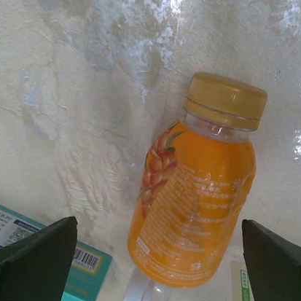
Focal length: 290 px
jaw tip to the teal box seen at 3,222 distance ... 15.0 cm.
